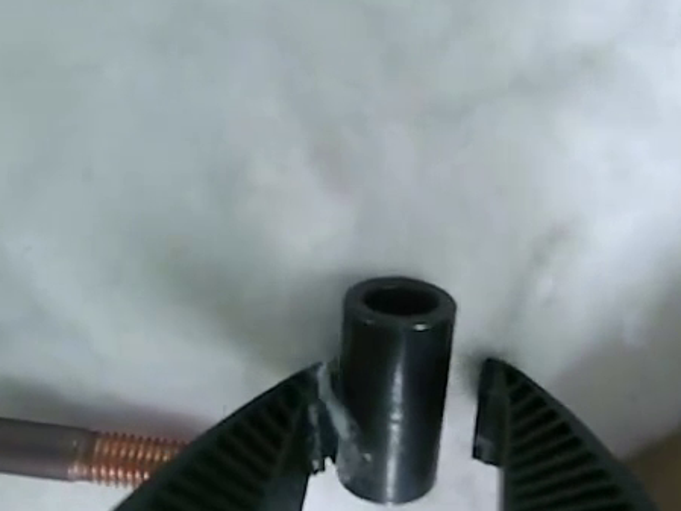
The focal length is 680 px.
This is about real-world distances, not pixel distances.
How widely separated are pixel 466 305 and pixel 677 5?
68 millimetres

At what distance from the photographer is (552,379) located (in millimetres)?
148

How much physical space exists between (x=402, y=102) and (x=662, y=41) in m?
0.048

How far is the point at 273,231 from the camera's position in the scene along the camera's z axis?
0.456 feet

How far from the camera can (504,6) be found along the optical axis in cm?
12.2

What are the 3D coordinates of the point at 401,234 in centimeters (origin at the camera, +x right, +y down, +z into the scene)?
(1.2, -0.4, 13.8)

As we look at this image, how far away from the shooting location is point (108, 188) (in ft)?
0.449

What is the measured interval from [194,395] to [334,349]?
0.109 feet

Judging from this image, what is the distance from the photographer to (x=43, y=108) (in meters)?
0.131

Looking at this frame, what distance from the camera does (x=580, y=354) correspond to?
0.479 ft

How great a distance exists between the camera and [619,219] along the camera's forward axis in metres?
0.134

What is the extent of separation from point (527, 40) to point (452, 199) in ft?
0.105

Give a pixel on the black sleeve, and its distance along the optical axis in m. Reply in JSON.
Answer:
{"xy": [398, 361], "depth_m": 0.120}

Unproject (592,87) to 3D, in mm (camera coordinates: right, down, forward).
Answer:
(47, -31, 126)

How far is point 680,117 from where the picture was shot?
0.127m
